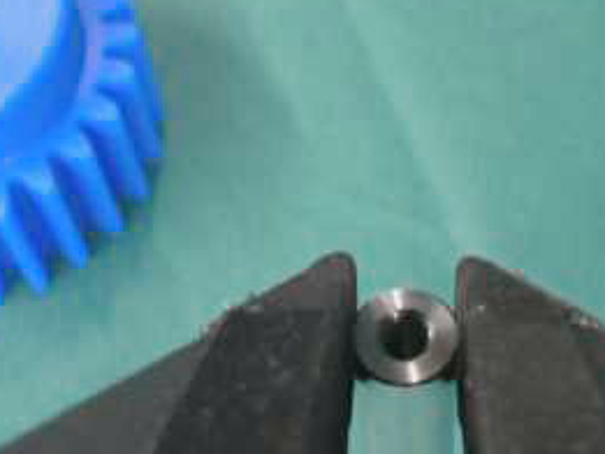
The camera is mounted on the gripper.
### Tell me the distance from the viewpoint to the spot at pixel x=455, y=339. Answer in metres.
0.151 metres

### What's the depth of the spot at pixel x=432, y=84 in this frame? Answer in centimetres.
32.4 centimetres

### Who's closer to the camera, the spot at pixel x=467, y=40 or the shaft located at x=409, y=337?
the shaft located at x=409, y=337

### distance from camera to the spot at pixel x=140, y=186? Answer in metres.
0.309 metres

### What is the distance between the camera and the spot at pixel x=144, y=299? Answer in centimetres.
30.3 centimetres

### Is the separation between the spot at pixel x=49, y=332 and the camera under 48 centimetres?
yes

